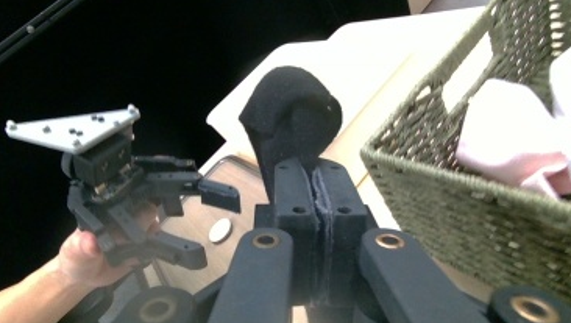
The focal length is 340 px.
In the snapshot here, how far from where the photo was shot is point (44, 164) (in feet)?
3.68

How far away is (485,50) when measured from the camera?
42.1cm

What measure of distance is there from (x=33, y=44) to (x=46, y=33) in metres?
0.05

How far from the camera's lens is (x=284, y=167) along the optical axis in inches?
4.51

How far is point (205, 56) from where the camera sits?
1355 mm

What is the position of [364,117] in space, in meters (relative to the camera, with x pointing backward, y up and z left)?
(-0.351, 0.045, -0.081)

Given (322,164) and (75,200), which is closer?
(322,164)

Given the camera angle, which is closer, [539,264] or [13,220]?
[539,264]

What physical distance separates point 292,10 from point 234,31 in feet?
1.01

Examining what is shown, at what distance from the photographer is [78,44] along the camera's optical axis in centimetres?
109.7

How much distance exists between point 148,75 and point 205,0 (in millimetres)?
366

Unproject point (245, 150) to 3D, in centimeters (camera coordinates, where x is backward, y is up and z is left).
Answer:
(-53.3, 1.7, 6.3)

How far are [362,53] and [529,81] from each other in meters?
0.20

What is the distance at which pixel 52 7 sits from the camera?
1.03 meters

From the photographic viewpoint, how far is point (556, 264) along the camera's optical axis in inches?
6.80

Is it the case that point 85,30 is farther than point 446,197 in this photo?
Yes

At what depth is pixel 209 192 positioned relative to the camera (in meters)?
0.28
